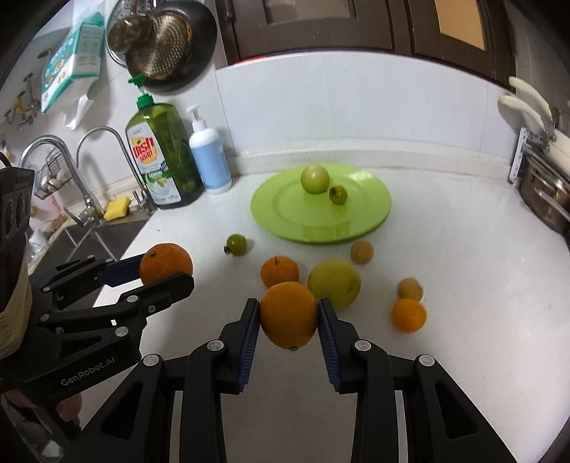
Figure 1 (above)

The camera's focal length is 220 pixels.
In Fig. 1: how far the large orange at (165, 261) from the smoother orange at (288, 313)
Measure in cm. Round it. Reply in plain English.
It's about 9 cm.
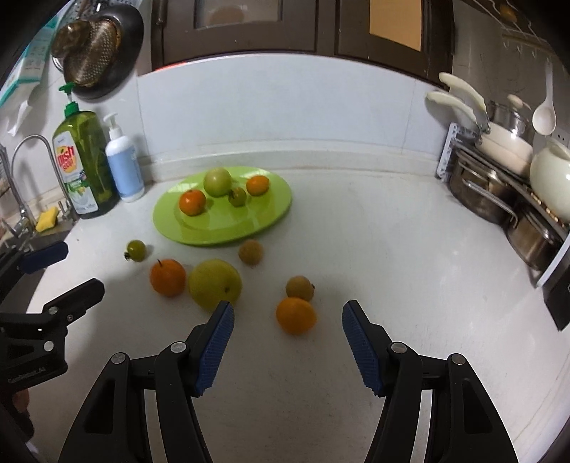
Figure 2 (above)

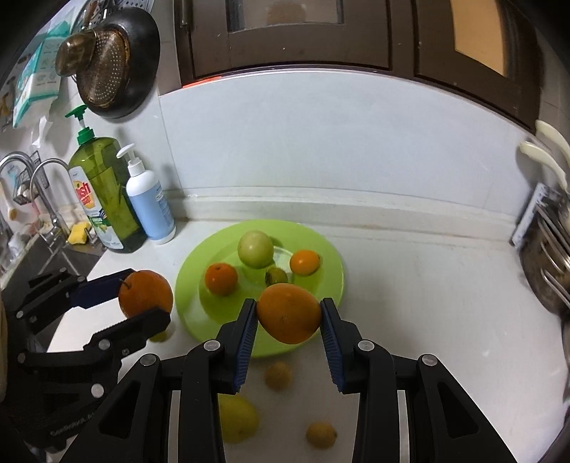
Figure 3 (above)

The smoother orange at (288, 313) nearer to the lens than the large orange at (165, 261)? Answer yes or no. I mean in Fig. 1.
Yes.
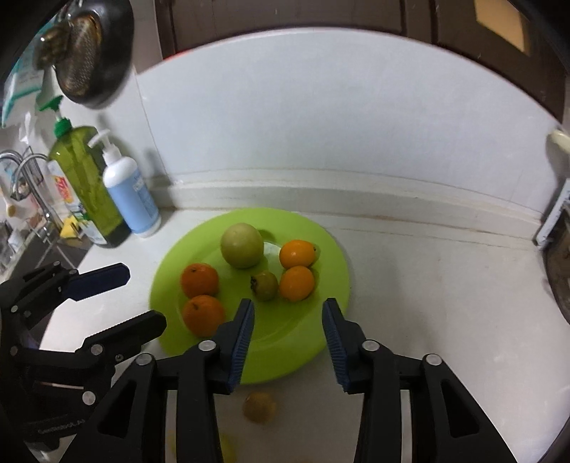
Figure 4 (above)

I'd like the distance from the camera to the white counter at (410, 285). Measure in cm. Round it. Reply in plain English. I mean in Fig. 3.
It's about 27 cm away.
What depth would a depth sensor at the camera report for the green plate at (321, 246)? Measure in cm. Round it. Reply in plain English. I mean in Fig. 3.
I'd say 31 cm.
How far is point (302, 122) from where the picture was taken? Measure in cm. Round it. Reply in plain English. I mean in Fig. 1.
Close to 39 cm.
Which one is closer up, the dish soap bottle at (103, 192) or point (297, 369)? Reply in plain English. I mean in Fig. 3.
I'd say point (297, 369).
